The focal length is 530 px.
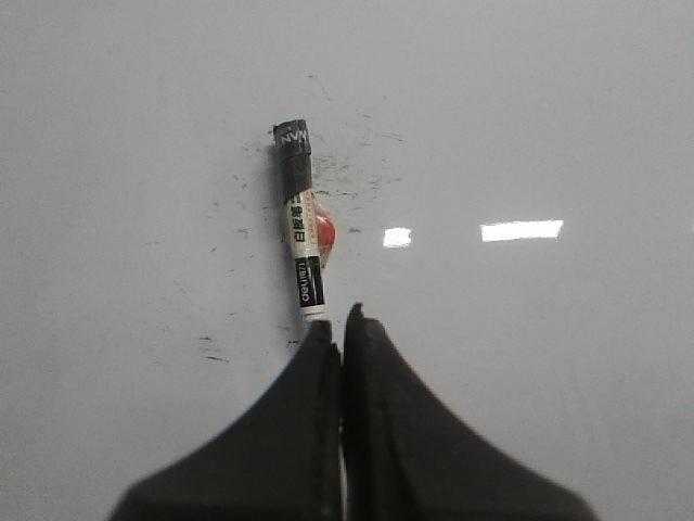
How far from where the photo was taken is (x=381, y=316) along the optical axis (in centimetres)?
32.8

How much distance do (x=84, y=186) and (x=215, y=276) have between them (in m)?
0.10

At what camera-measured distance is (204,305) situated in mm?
326

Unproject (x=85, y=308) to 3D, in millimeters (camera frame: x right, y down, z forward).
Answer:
(-160, 44, 325)

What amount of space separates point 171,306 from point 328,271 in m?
0.10

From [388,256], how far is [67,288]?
0.645 feet

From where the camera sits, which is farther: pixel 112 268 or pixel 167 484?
pixel 112 268

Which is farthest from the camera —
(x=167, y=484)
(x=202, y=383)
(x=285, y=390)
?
(x=202, y=383)

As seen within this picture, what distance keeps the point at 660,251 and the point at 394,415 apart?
12.51 inches

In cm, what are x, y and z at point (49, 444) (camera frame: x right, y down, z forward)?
(-17.9, 12.4, 32.1)

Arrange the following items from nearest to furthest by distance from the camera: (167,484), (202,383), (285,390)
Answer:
(167,484), (285,390), (202,383)

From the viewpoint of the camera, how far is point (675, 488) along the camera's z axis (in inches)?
12.72

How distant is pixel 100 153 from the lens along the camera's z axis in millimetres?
331

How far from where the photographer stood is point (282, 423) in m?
0.07

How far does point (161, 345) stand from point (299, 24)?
0.713 feet

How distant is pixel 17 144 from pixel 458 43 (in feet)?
0.92

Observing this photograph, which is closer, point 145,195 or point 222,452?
point 222,452

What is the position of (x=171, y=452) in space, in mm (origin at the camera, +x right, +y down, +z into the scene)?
(-106, 129, 322)

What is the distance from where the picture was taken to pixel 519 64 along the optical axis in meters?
0.34

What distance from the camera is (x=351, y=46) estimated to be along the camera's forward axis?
0.34 metres

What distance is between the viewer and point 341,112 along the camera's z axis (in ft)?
1.10

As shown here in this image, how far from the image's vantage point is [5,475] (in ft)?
1.05
